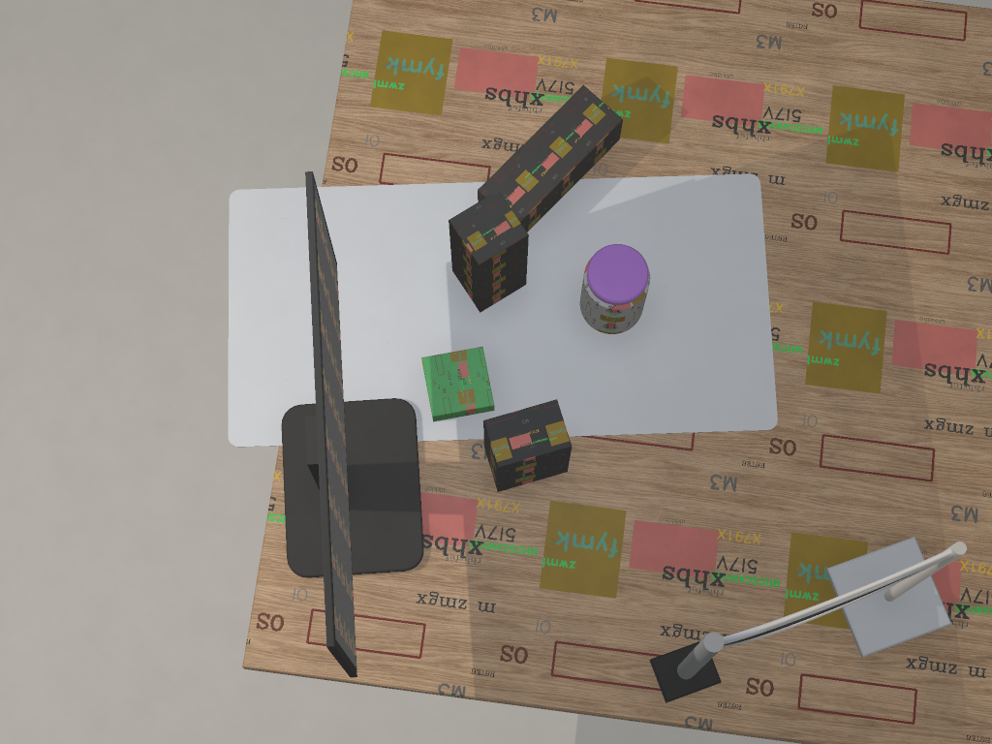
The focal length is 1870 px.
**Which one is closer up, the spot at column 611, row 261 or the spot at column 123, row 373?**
the spot at column 611, row 261

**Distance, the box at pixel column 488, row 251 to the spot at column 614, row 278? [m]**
0.17 m

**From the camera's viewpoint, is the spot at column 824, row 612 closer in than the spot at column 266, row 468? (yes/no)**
yes

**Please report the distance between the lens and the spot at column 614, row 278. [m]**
2.27 m

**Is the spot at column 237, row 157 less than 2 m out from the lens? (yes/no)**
no

